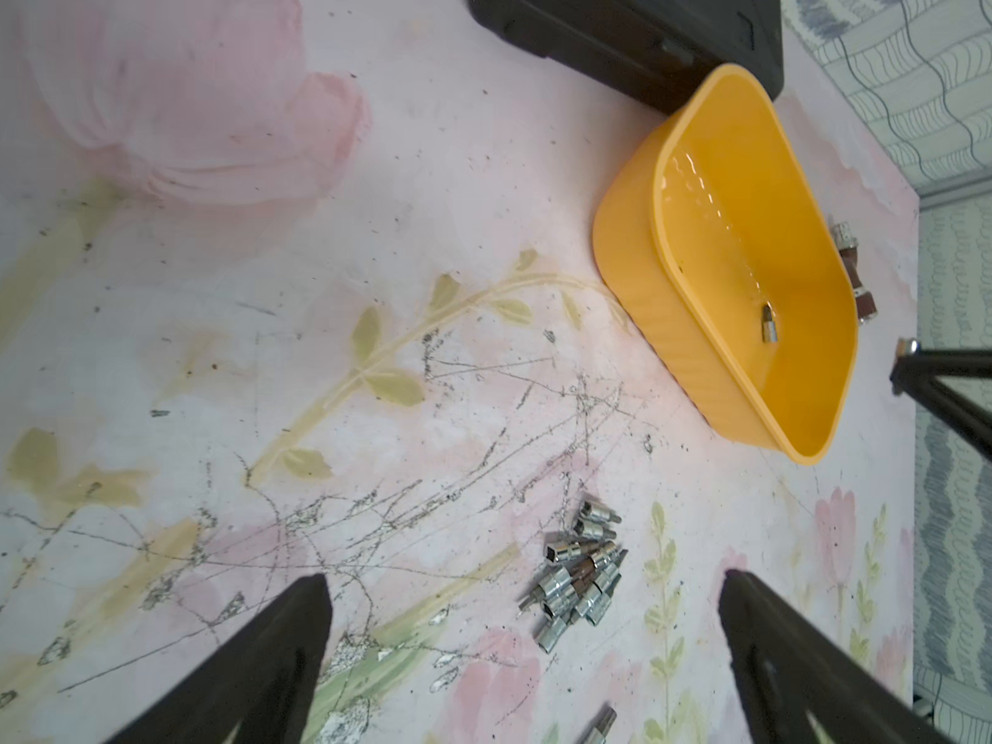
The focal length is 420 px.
**left or right of the gripper, the shallow yellow plastic storage box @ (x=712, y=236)? Return JSON.**
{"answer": "right"}

**Are my fingertips within 20 cm of the black tool case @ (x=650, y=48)? Return JSON.**
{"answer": false}

**Gripper-frame vertical error to the shallow yellow plastic storage box, in centimetres? Return JSON. Count up as positive.**
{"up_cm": 1.9}

**How far must you still advance to be level with the shallow yellow plastic storage box, in centimetres? Return JSON.**
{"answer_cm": 29.2}

